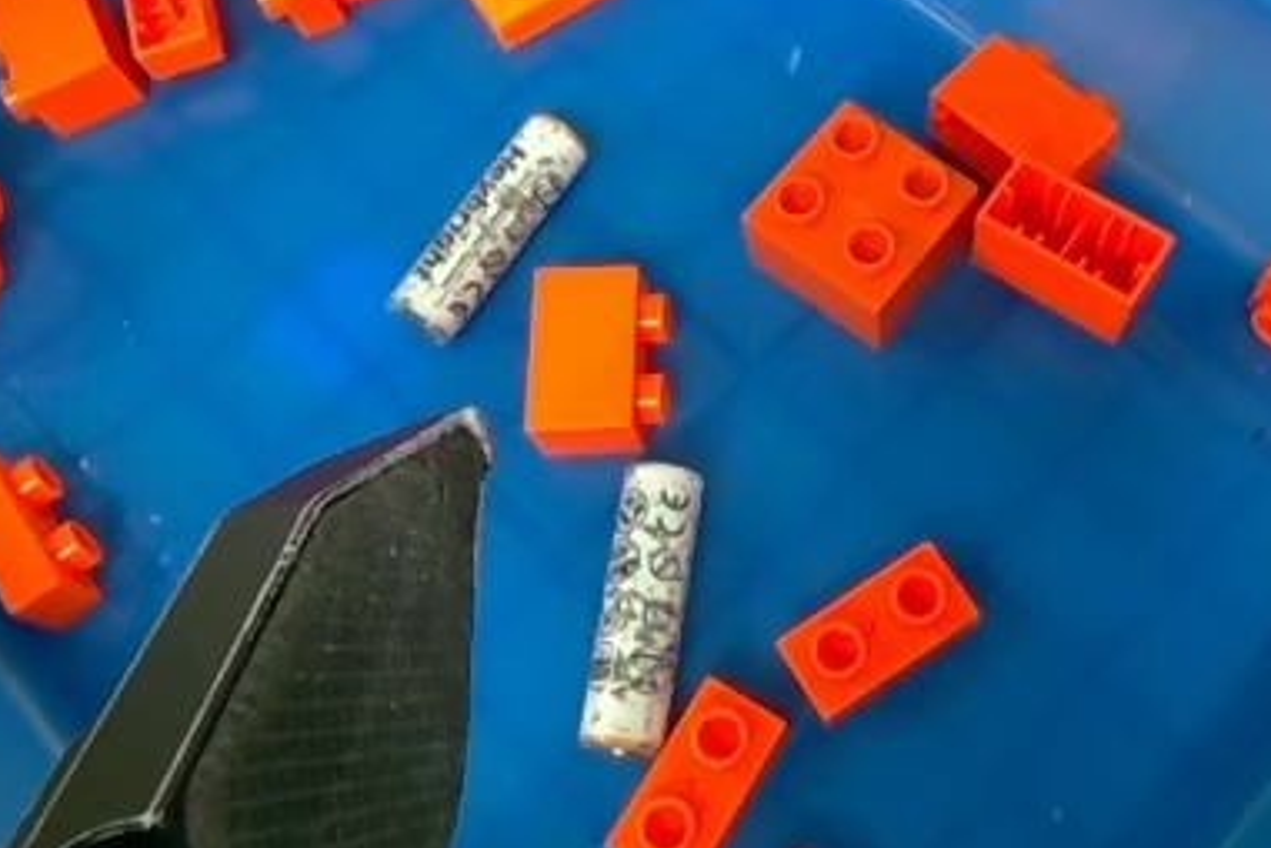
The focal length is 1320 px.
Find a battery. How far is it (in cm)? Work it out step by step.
Location: (532, 171)
Edges: (420, 321), (566, 126)
Apparent size = √((566 − 420)² + (321 − 126)²) = 244 px
Physical size ≈ 4.6 cm
Depth = focal length × physical size ÷ apparent size = 1320 × 4.6 ÷ 244 = 24.9 cm
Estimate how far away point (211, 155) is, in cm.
25.6
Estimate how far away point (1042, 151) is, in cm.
23.2
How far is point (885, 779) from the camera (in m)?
0.21
